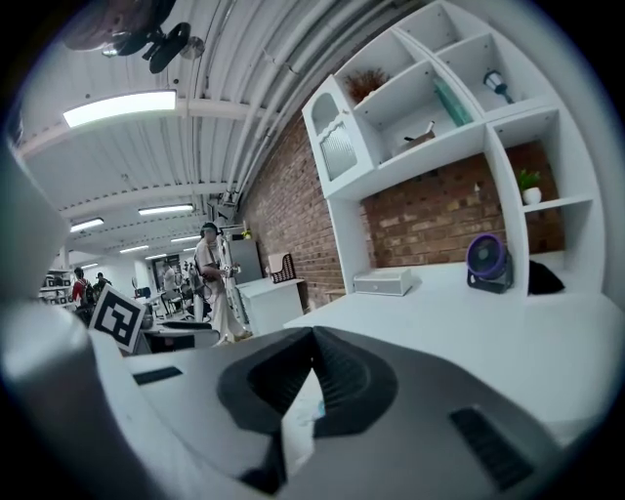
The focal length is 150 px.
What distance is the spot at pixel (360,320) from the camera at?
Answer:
450mm
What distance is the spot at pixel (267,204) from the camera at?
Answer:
2091mm
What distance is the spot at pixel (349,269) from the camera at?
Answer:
736mm
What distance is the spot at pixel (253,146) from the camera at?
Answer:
1614mm
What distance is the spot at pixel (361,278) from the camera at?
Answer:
686mm
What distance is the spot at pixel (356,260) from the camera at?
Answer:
778mm
